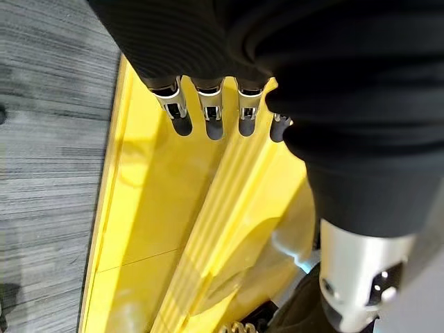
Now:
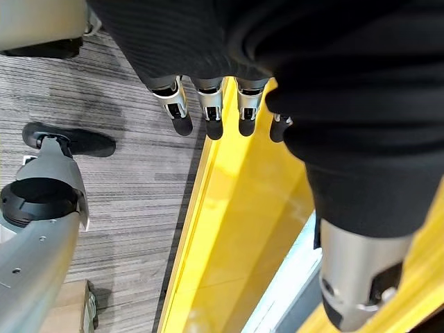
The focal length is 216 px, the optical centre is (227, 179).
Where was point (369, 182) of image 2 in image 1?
on the gripper
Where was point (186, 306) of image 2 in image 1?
[111, 286]
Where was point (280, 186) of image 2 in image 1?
[198, 157]
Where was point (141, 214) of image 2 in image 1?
[48, 195]
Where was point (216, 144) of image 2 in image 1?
[124, 110]
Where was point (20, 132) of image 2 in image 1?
out of view
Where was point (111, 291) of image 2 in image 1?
[19, 286]
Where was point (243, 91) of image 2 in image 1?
on the gripper
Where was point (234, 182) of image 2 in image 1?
[150, 151]
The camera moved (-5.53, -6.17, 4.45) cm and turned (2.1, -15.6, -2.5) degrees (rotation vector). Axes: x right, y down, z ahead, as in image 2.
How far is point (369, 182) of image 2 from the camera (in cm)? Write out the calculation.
Same point in image 1: it moves with the camera, so can't triangulate
Estimated depth ≈ 5.2 cm
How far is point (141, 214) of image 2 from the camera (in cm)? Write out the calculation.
Same point in image 1: (48, 195)
Lens distortion: small
Without the rotation = (48, 195) rotated by (-2.1, 15.6, 2.5) degrees = (130, 194)
Disparity in y = 194 - 214 = -20 px
Pixels from centre = 194 - 179 = 15 px
Depth = (focal length * move down - pixels from centre * move ahead) / disparity = (216 * (-6.17) - 15 * 4.45) / (-20) = (-1332.72 - 66.75) / (-20) = -1399.47 / (-20) = 70.0 cm
